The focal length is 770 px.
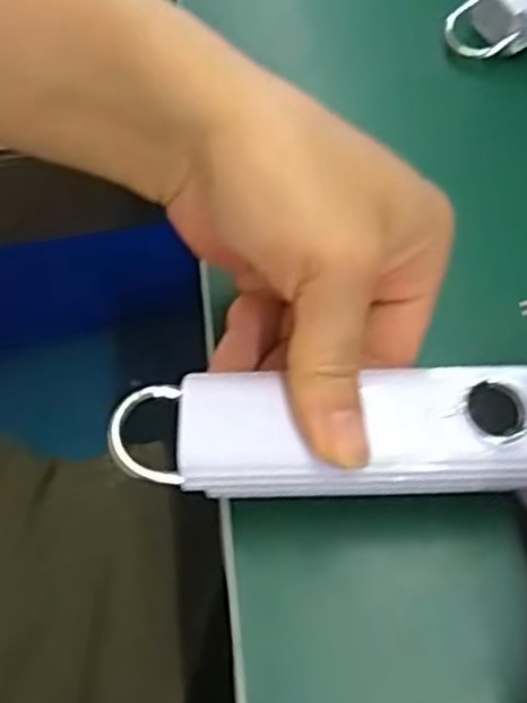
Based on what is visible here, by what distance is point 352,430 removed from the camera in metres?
0.231

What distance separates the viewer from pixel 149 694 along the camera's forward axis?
36.6cm

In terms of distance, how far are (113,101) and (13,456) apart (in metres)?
0.259

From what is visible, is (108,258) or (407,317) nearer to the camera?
(407,317)

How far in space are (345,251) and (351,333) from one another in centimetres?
2.6

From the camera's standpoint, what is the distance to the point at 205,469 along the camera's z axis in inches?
9.45

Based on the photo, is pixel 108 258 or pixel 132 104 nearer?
pixel 132 104

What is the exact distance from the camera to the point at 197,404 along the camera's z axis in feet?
0.818

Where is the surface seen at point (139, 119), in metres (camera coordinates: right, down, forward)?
(-0.040, -0.075, 0.248)

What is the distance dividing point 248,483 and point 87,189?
61.7cm

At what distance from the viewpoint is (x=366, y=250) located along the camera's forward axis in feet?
0.702

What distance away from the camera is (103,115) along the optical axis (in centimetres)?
25.4

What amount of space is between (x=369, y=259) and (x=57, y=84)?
0.414 ft

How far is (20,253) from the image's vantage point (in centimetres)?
94.9

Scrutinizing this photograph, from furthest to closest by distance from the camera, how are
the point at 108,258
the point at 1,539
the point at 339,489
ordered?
1. the point at 108,258
2. the point at 1,539
3. the point at 339,489

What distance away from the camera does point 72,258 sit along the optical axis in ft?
3.151

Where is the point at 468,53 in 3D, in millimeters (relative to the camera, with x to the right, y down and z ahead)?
(103, -149, 377)

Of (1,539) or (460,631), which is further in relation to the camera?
(1,539)

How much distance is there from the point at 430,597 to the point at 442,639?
0.014 m

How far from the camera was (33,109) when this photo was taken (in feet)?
0.877

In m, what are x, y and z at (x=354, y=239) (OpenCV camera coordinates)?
(0.025, -0.031, 0.212)

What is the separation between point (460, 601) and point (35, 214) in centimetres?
68.0

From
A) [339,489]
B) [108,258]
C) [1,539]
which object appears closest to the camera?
[339,489]
